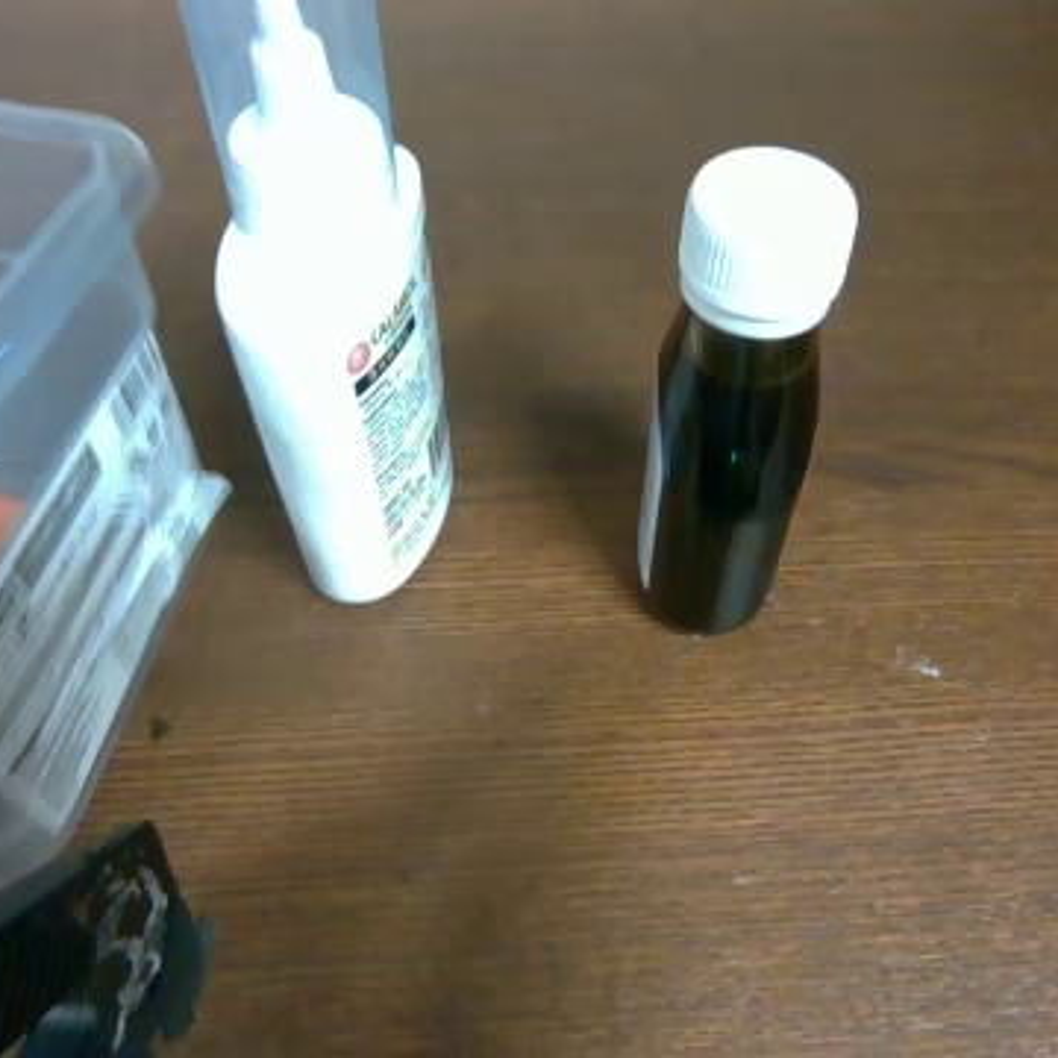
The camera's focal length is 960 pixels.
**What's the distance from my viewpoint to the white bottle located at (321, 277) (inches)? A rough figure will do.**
roughly 7 in

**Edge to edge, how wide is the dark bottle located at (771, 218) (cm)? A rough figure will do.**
roughly 3 cm

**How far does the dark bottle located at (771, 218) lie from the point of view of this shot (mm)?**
roughly 163 mm

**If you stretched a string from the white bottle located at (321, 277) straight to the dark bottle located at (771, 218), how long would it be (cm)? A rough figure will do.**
roughly 8 cm

